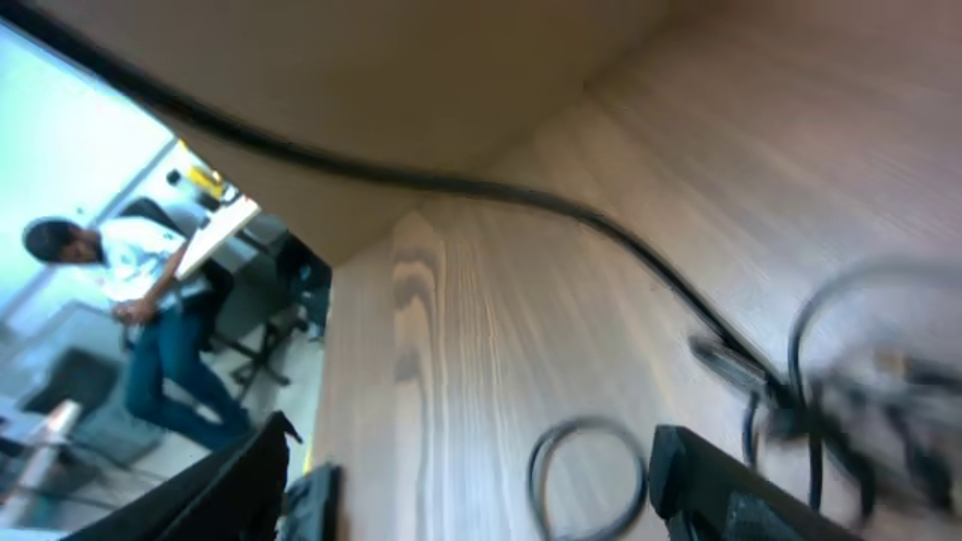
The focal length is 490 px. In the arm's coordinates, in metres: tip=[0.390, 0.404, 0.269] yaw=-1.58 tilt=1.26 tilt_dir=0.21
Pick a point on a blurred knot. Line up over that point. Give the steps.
Blurred knot: at (865, 382)
Where the gripper would land: below the image
Gap right in the image ~ 0.103 m
Gap up in the image ~ 0.119 m
Image right, in the arm's axes = (cos(yaw), sin(yaw)) = (cos(-1.58), sin(-1.58)) = (-0.009, -1.000)
Image up, in the arm's axes = (-sin(yaw), cos(yaw)) = (1.000, -0.009)
Move = gap right * image right + gap up * image up = 0.103 * (-0.009, -1.000) + 0.119 * (1.000, -0.009) = (0.118, -0.104) m
Target = tip + move = (0.390, 0.404) + (0.118, -0.104) = (0.508, 0.300) m
Length of the move = sqrt(0.118**2 + (-0.104)**2) = 0.157 m
Lined up before the move (within 0.02 m)? 0.157 >= 0.02, so no
